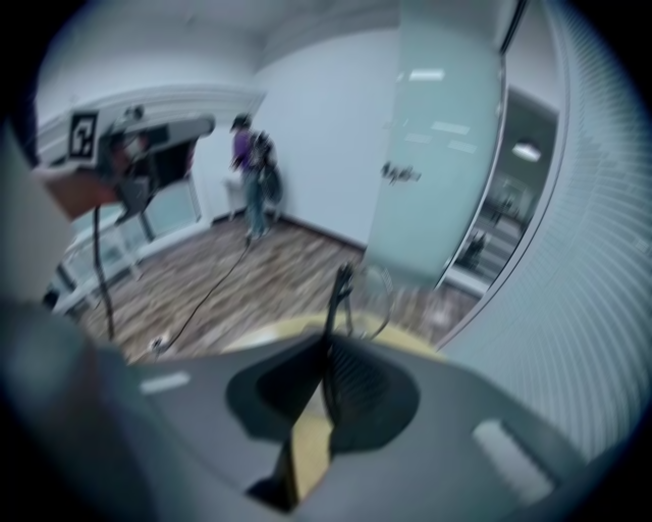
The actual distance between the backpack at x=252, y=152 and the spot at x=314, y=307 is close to 6 feet.
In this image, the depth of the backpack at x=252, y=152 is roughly 5 feet.
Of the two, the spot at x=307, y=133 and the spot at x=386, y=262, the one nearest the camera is the spot at x=386, y=262.
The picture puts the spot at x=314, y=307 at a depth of 4 feet.
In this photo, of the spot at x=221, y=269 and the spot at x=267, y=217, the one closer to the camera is the spot at x=221, y=269.
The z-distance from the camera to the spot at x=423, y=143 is 2 feet.
